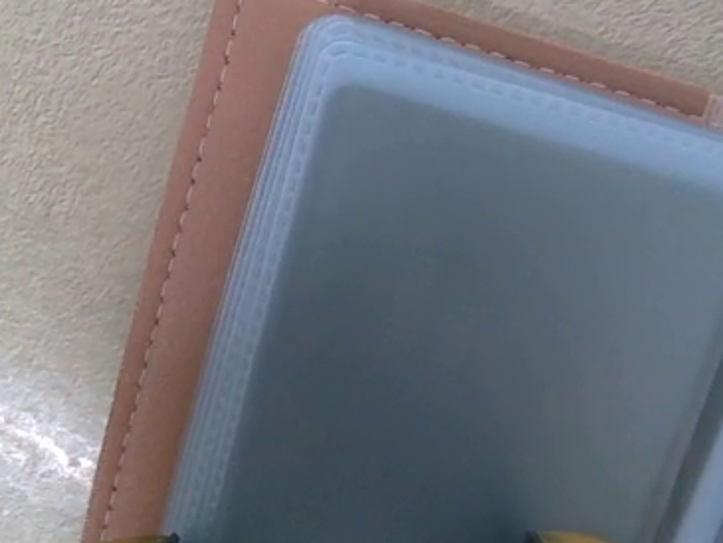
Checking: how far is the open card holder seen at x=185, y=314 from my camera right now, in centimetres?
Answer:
10.2
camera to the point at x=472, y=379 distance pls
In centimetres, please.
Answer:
9.6
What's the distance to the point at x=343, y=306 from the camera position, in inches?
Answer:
3.7
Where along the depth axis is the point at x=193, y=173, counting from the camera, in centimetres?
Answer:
9.9
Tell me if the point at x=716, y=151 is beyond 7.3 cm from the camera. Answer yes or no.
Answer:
yes
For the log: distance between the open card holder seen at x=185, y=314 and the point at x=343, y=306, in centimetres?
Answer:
2.2
